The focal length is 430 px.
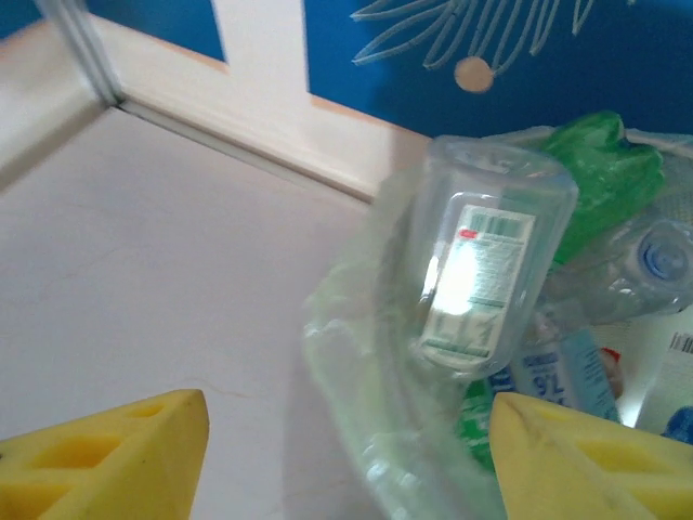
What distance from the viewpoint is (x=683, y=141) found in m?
0.251

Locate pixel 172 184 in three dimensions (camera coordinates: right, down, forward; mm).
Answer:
(-245, -107, 604)

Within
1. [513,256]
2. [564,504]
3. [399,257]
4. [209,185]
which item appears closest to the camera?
[564,504]

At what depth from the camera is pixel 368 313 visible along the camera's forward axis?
18.3 centimetres

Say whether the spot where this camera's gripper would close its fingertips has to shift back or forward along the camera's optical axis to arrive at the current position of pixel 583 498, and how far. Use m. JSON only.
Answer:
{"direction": "back", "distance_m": 0.034}

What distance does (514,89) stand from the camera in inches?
15.21

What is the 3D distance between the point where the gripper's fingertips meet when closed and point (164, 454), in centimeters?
3.9

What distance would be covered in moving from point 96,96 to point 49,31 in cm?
11.3

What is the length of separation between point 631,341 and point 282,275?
1.214 feet

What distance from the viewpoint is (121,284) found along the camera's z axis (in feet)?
1.690

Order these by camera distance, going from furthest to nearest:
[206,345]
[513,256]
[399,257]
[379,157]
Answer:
[379,157] → [206,345] → [399,257] → [513,256]

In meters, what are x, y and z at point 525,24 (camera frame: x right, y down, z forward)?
(0.147, -0.191, 0.341)

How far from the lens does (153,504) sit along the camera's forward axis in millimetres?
70

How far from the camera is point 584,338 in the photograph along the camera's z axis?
227 mm

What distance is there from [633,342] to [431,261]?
0.550 feet

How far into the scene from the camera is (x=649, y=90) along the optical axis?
13.12 inches

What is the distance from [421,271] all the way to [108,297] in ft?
1.485

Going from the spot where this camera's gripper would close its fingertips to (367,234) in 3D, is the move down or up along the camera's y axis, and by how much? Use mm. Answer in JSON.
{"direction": "up", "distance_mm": 46}

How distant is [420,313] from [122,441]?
14.0 centimetres

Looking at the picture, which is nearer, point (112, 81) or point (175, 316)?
point (175, 316)

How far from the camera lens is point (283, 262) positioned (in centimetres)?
53.6

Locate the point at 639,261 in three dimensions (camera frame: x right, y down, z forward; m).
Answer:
(0.148, 0.001, 0.211)

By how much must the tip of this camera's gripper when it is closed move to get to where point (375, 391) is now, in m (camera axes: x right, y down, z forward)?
(0.011, 0.017, 0.071)

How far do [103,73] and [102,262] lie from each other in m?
0.353

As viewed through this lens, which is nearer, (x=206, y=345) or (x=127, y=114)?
(x=206, y=345)

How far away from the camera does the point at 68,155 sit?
0.633 m

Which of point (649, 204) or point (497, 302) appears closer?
point (497, 302)
